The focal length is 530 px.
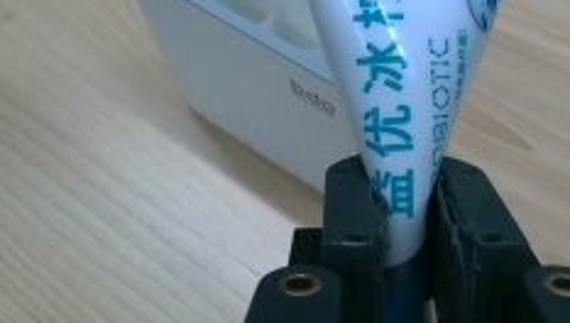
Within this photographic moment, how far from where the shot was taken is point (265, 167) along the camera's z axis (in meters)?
0.297

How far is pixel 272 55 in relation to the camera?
19.4cm

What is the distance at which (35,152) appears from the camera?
1.031ft

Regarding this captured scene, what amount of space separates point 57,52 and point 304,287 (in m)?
0.320

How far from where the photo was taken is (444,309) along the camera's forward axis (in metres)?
0.086

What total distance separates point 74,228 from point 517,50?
0.912ft

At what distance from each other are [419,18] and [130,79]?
0.278 metres

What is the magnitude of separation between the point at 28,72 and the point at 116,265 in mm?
142

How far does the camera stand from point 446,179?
0.306ft

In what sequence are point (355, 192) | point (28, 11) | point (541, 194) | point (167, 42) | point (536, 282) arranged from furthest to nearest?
point (28, 11) > point (541, 194) > point (167, 42) > point (355, 192) > point (536, 282)

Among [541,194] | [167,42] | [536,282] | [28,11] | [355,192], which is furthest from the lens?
[28,11]

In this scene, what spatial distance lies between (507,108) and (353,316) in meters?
0.260

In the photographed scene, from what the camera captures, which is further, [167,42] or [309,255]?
[167,42]

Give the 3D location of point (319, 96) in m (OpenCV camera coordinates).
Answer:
(0.013, -0.024, 0.195)

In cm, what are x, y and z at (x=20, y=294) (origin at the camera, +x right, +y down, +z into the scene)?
(-12.8, 6.5, 27.6)

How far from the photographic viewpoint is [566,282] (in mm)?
69

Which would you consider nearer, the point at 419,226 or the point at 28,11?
the point at 419,226

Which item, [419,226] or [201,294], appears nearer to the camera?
[419,226]

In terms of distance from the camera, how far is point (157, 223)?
28.6cm

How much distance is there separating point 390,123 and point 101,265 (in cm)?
22.9

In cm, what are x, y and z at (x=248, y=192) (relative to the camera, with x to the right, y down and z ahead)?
(-1.8, 1.7, 29.1)

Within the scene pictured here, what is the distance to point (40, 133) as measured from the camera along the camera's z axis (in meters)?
0.320

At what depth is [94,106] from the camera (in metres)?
0.326
